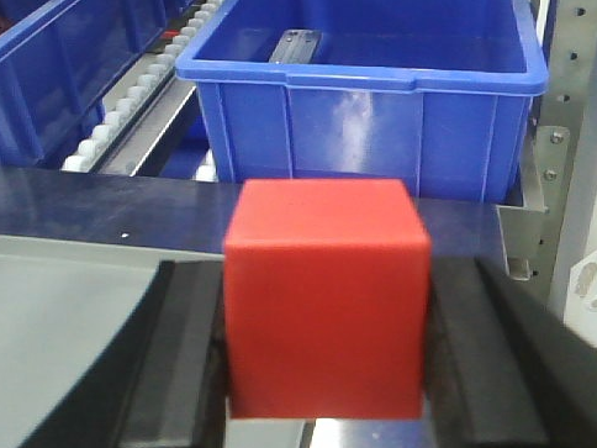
how wide the red block is?
(A) 18 mm
(B) 5 mm
(C) 35 mm
(D) 10 mm
(C)

What's the camera depth reading for the grey tray?
(A) 229 mm
(B) 451 mm
(B)

Give the 3D distance separating the grey tray and the red block.
(A) 300 mm
(B) 427 mm
(B)

